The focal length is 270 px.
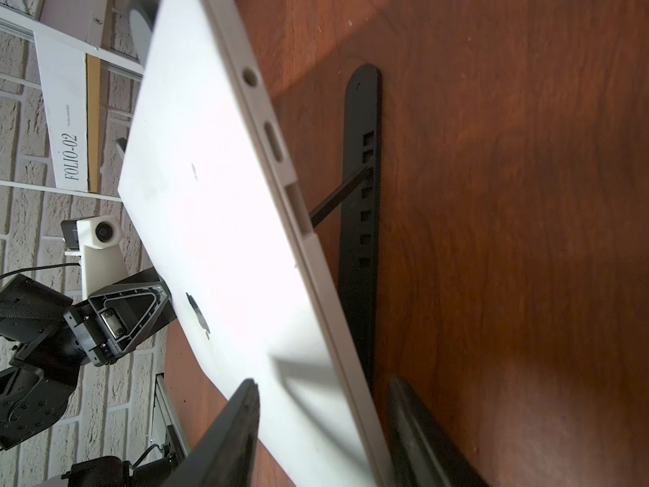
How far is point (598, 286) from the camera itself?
0.300ft

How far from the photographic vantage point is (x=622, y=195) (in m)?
0.09

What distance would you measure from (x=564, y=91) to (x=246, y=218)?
4.86 inches

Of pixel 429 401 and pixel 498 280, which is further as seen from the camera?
pixel 429 401

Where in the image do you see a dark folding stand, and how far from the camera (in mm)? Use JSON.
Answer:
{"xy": [359, 169], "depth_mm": 174}

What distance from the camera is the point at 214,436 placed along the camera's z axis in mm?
65

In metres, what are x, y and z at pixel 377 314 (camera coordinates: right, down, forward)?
(0.032, 0.040, 0.166)

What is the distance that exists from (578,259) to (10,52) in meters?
0.98

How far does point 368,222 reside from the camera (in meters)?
0.17

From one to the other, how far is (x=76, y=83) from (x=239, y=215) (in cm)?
41.3

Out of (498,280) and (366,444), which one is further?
(498,280)

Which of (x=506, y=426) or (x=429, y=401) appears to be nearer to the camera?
(x=506, y=426)

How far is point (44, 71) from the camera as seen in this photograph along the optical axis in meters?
0.31

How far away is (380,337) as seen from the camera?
0.536ft

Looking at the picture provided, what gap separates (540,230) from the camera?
105 millimetres

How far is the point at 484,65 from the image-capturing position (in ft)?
0.41

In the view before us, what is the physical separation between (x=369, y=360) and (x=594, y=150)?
13.5 centimetres

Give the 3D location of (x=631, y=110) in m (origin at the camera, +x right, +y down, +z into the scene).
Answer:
(0.100, -0.040, 0.088)
